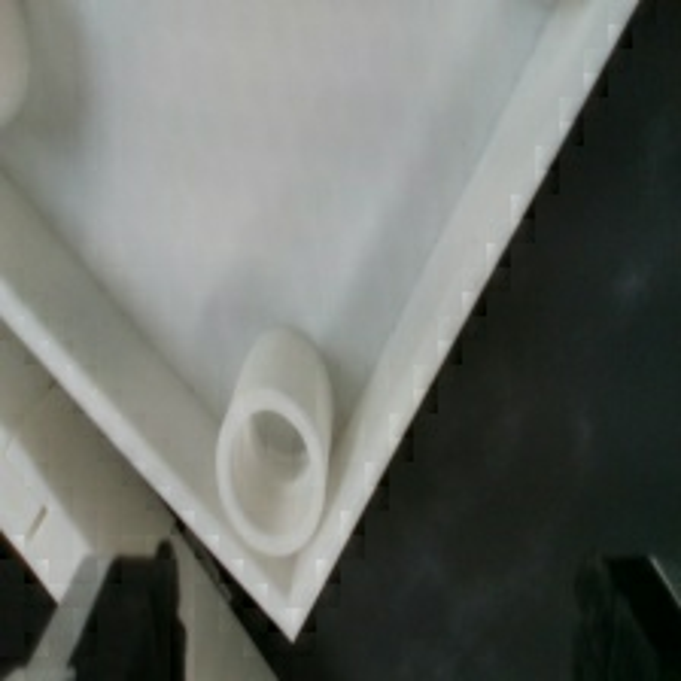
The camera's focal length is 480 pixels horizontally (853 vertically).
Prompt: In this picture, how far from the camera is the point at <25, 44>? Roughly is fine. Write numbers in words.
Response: fourteen centimetres

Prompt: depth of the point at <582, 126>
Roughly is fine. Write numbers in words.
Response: fourteen centimetres

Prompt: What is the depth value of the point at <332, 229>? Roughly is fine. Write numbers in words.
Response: fifteen centimetres

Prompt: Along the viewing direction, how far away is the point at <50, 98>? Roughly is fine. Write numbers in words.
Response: fifteen centimetres

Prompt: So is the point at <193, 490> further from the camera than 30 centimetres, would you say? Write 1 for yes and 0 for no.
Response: 0

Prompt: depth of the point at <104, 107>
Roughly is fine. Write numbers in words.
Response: fifteen centimetres

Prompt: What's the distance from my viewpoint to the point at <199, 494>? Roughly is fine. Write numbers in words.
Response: fifteen centimetres

